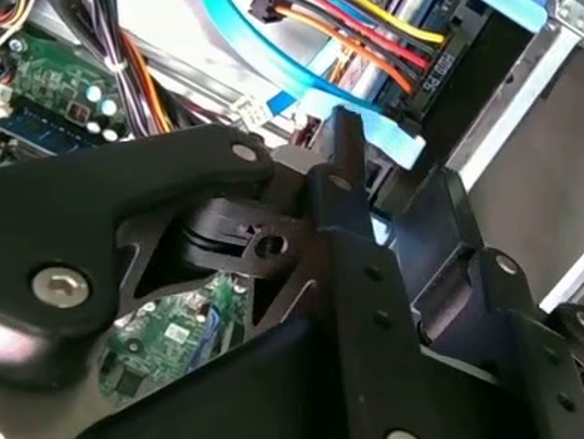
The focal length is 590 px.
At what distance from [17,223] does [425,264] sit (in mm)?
85

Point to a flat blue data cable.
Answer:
(303,79)

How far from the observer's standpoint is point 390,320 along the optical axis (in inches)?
3.20

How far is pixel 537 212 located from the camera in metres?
0.240

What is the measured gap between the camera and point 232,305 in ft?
1.189

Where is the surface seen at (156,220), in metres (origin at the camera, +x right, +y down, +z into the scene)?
(-0.021, 0.000, 0.094)

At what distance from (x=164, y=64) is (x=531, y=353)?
271 mm

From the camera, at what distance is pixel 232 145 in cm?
11.1

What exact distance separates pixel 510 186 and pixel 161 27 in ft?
0.641

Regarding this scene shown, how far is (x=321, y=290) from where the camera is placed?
87 mm

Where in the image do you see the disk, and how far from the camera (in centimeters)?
(482, 36), 15.1 centimeters

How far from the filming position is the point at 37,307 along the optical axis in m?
0.065

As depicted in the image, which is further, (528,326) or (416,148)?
(416,148)

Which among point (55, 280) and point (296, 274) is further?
point (296, 274)

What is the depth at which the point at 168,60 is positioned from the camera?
316mm

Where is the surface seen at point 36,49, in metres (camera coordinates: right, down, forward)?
(-0.127, -0.085, 0.304)

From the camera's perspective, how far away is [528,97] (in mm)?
154

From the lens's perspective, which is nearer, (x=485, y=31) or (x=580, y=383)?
(x=580, y=383)
